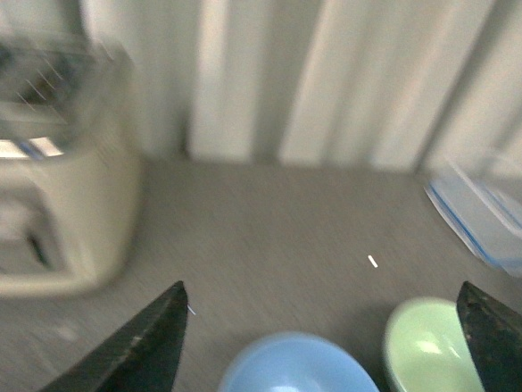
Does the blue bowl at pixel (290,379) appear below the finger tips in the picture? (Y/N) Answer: Y
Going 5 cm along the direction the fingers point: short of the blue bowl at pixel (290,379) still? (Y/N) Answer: Y
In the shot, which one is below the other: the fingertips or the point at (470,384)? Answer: the point at (470,384)
